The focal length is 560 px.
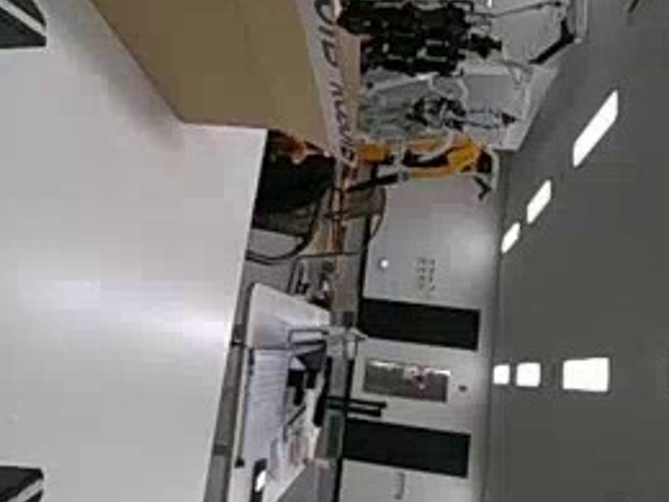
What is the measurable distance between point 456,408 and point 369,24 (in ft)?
26.308

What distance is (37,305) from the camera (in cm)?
34.5

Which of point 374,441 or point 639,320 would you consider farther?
point 374,441

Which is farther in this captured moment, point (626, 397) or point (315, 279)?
point (315, 279)

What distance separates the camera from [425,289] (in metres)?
9.997

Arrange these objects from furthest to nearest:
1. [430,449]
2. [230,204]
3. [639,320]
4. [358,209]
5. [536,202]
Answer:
1. [430,449]
2. [536,202]
3. [358,209]
4. [639,320]
5. [230,204]

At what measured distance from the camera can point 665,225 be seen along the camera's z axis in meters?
3.914

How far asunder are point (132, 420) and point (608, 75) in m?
5.909

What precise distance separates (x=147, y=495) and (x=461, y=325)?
9768mm

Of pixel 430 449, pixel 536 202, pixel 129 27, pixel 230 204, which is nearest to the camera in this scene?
pixel 129 27

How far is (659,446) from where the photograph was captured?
361.0 cm

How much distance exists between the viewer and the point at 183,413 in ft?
1.938

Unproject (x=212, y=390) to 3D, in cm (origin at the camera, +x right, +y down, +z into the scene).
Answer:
(-14.8, 16.9, 66.7)

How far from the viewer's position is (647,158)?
4.320 m

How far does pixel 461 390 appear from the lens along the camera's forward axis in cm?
971.9

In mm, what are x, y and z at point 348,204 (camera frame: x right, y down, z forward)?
(116, -395, 4788)

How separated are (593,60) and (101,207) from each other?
6.475 meters

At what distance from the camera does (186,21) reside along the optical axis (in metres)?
0.383

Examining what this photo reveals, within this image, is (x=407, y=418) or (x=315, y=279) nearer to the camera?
(x=315, y=279)

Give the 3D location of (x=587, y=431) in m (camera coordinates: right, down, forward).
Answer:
(2.233, 1.596, 4.943)

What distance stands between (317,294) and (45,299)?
5.158 m

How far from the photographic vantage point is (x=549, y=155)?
7.300m

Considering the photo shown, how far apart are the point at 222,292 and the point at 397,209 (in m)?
9.496
